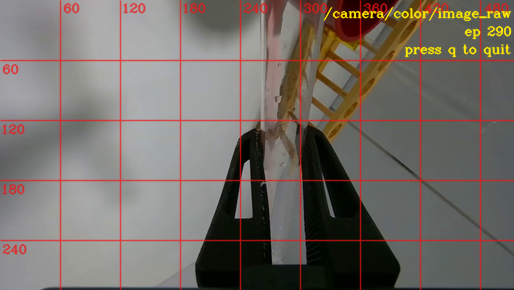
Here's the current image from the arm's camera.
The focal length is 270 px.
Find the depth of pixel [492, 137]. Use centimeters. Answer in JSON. {"result_cm": 36.7}
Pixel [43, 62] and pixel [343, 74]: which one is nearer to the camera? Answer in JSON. {"result": "pixel [43, 62]"}
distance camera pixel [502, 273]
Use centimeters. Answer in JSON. {"result_cm": 38.9}
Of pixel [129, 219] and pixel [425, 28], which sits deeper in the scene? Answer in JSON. {"result": "pixel [425, 28]"}
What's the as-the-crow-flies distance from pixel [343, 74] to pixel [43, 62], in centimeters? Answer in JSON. {"result_cm": 40.8}
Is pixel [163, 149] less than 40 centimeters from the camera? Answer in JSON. {"result": true}
